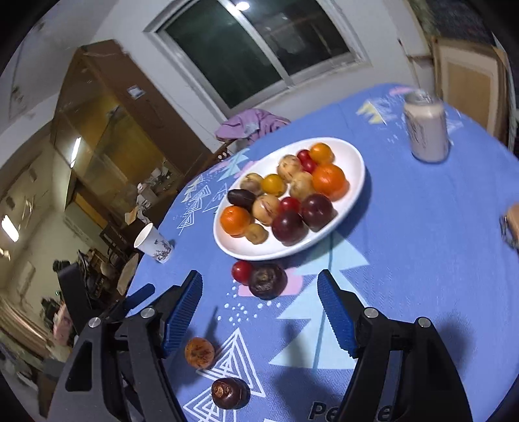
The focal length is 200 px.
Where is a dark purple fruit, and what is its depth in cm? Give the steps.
Location: (241, 198)
Edges: (228, 191), (253, 203)
Size in the image = sqrt((253 - 228)^2 + (203 - 191)^2) = 28 px
Physical size: about 4.3 cm
Distance = focal length * physical size / size in the image = 200 * 4.3 / 28 = 30.7 cm
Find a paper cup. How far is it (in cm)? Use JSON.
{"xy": [153, 243], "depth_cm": 40.9}
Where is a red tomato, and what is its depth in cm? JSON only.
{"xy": [241, 271], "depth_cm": 24.4}
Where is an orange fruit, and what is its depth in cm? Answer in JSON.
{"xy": [199, 353], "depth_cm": 18.8}
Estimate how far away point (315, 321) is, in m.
0.174
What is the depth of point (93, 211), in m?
3.142
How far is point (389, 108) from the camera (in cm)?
31.9
